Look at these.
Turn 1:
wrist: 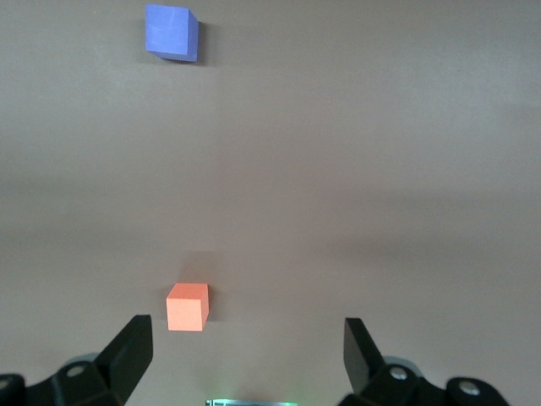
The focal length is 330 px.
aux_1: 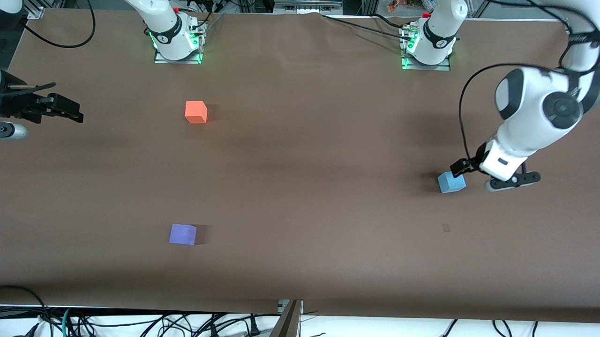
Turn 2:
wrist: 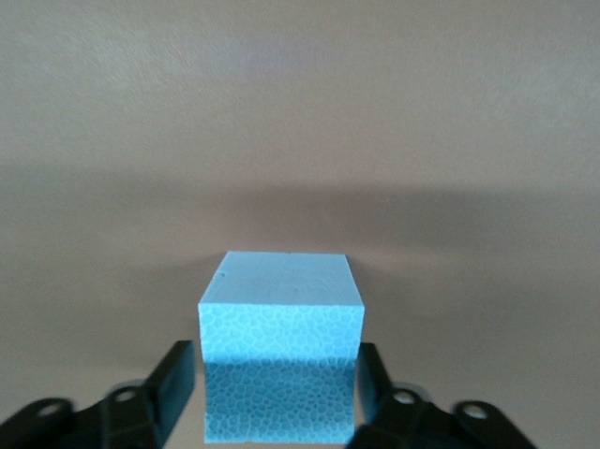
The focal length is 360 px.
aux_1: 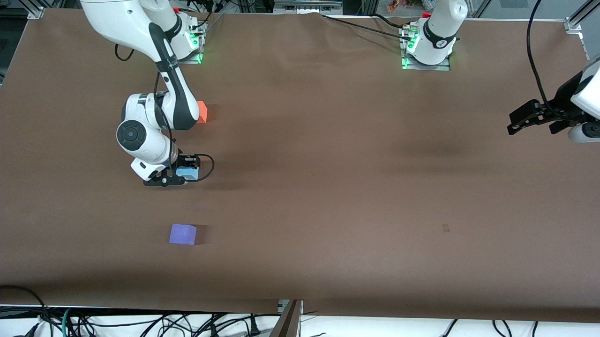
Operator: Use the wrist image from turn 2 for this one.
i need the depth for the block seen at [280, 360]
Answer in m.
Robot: 0.136
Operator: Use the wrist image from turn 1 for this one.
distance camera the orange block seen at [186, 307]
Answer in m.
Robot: 0.565
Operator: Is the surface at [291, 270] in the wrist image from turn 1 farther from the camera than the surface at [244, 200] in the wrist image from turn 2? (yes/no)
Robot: yes
